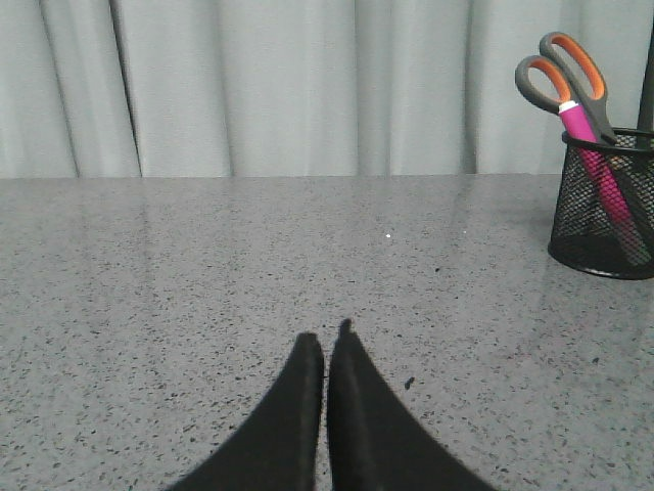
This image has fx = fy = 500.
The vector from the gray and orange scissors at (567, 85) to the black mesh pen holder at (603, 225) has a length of twelve centimetres.
